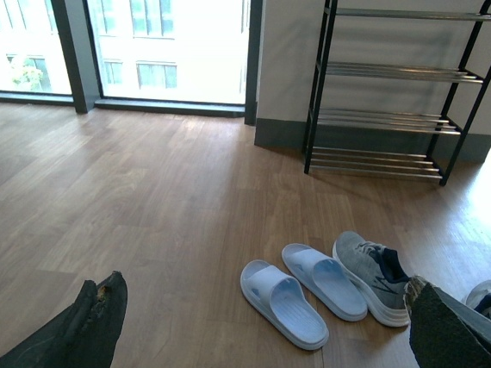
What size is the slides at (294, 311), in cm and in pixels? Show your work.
Real span ~ 22.7 cm
Edges: (245, 266), (326, 341)
Apparent span = sqrt((326 - 245)**2 + (341 - 266)**2) = 110 px
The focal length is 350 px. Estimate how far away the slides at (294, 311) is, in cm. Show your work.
Distance from the camera = focal length * real span / apparent span = 350 * 22.7 / 110 = 72.2 cm
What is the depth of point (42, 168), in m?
1.240
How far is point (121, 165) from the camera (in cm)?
125.5
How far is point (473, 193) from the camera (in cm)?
110.8
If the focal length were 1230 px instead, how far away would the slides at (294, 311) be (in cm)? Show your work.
Distance from the camera = focal length * real span / apparent span = 1230 * 22.7 / 110 = 253.8 cm
